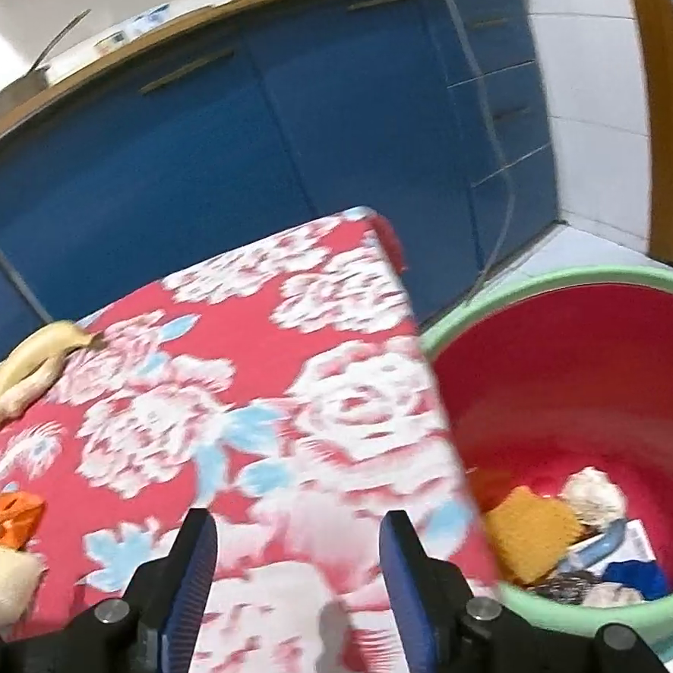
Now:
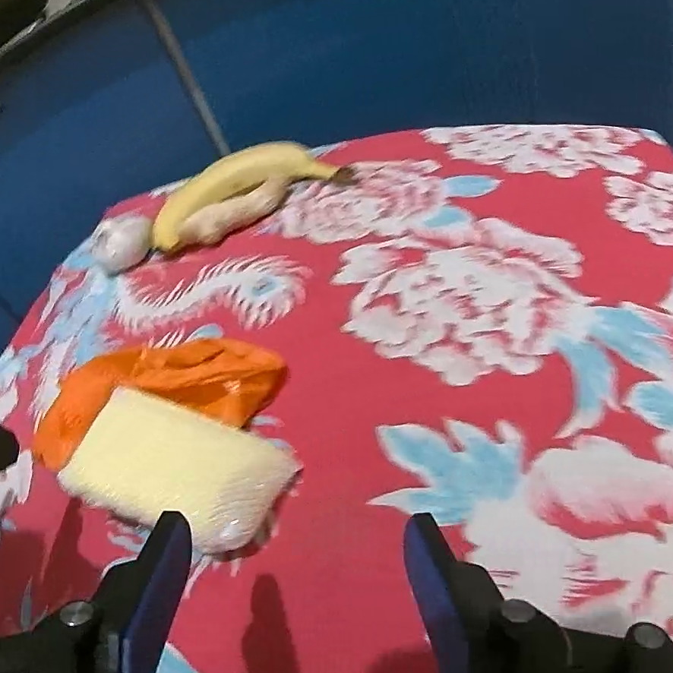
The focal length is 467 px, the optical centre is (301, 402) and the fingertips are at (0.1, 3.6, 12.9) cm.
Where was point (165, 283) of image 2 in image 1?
out of view
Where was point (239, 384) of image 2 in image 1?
[11, 522]
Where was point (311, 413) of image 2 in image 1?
[54, 533]
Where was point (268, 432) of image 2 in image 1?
[34, 549]
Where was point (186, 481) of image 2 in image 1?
out of view
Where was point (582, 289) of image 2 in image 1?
[226, 399]
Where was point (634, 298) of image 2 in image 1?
[264, 393]
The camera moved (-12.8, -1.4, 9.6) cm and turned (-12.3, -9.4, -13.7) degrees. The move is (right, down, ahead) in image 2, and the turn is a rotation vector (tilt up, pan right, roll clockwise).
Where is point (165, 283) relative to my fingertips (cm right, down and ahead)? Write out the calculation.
In image 1: out of view, so can't triangulate
Depth by eye ≈ 31.6 cm
Right of the camera ≈ -9.7 cm
Down from the camera ≈ -8.4 cm
Offset = (right, down, depth) − fingertips = (-9.7, -8.4, 31.6) − (0.1, 3.6, 12.9) = (-9.8, -12.0, 18.7) cm
Is that point where the fingertips would close? no
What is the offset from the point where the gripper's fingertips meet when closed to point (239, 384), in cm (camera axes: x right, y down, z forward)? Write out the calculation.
In image 1: (11, 522)
Lens distortion: too large to triangulate
Depth by eye ≈ 20.2 cm
Right of the camera = (x − centre x) × depth / focal length = (239 − 301) × 20.2 / 467 = -2.7 cm
Down from the camera = (y − centre y) × depth / focal length = (384 − 402) × 20.2 / 467 = -0.8 cm
Offset = (right, down, depth) − fingertips = (-2.7, -0.8, 20.2) − (0.1, 3.6, 12.9) = (-2.8, -4.4, 7.3) cm
Is that point where the fingertips would close? no
